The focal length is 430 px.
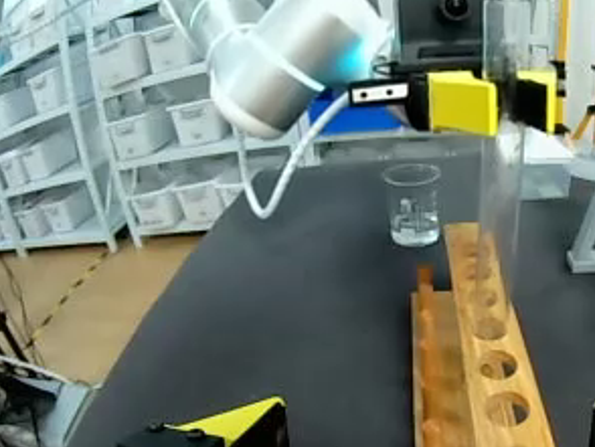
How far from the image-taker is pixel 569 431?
0.22 m

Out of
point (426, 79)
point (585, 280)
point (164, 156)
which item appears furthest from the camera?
point (164, 156)

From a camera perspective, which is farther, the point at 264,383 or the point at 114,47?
the point at 114,47

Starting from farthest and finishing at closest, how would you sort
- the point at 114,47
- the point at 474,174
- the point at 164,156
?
the point at 164,156 > the point at 114,47 > the point at 474,174

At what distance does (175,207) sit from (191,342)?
2.08 metres

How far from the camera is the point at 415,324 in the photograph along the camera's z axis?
0.34m

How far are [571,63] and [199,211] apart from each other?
2205 millimetres

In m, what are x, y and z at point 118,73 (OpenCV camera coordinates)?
(-1.013, -0.780, 2.060)

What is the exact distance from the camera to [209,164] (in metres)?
2.45

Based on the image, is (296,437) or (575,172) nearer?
(296,437)

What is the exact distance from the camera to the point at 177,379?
1.205 ft

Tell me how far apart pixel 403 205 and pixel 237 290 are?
0.21 meters

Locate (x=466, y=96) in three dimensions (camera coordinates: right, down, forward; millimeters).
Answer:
(64, -52, 155)

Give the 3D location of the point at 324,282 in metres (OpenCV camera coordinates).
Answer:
(0.029, 0.063, 0.460)

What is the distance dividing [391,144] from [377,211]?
162.8cm

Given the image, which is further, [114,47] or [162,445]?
[114,47]

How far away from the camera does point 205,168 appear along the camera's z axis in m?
2.46

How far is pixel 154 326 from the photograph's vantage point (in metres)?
0.45

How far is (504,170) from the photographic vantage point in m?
0.17

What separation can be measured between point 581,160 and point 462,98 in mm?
578

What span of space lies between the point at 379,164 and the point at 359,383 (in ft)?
1.72

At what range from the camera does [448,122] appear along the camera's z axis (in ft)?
0.56

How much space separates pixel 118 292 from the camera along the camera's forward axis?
213.4 centimetres
